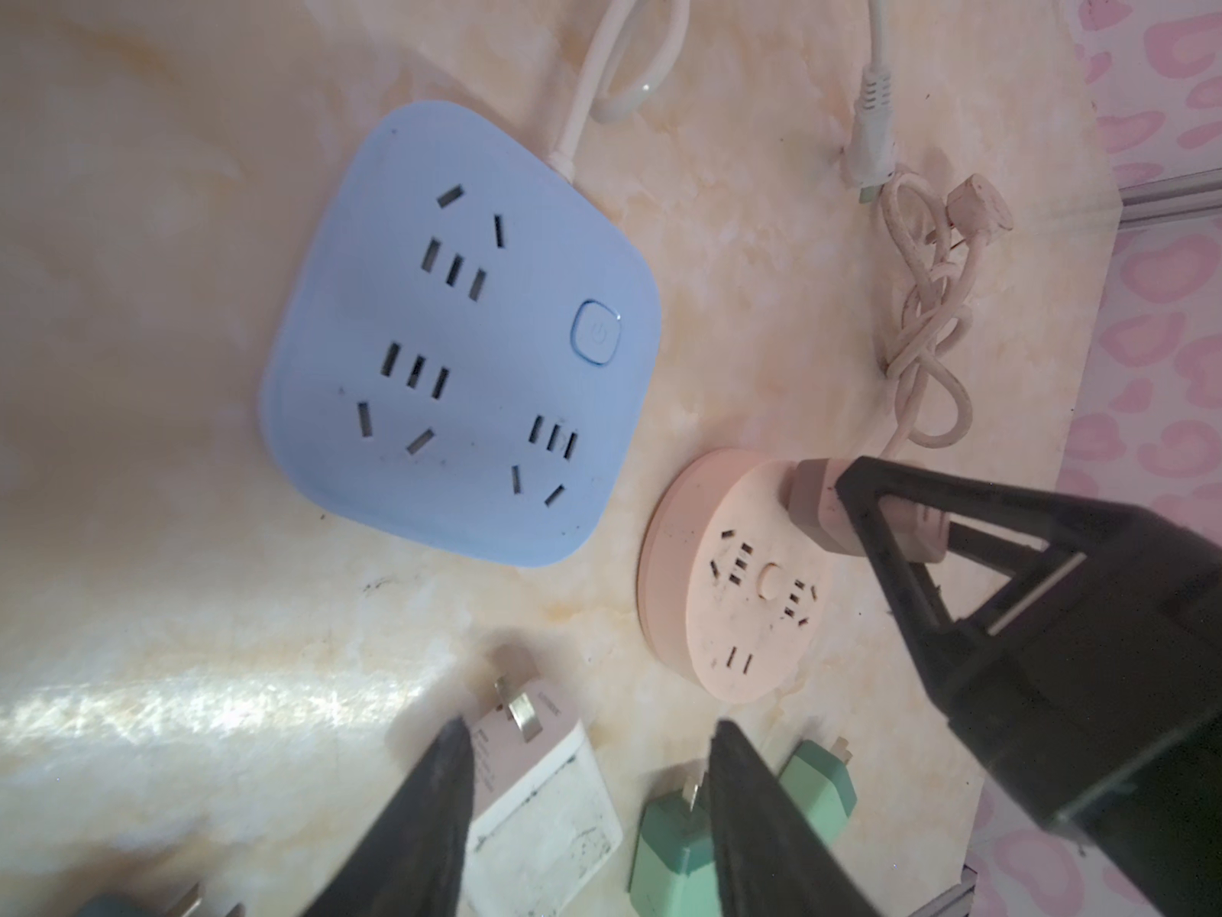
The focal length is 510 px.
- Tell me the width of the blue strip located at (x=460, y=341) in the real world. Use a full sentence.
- A gripper closing on the blue strip located at (x=460, y=341) needs an opening of about 3.8 inches.
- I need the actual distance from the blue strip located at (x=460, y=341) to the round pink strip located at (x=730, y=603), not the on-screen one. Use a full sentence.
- From the blue strip located at (x=460, y=341) to the round pink strip located at (x=730, y=603) it is 5.6 inches.
